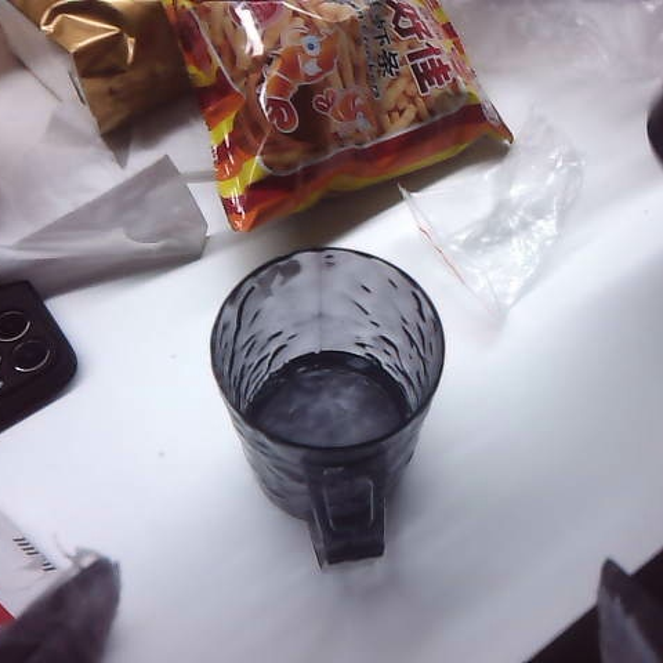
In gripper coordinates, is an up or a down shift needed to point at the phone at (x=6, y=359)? down
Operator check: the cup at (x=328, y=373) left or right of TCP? left
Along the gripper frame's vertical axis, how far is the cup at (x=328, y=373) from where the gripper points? 7.9 cm down
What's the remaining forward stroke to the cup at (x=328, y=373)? 18.1 cm
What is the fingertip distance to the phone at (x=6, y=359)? 25.3 cm
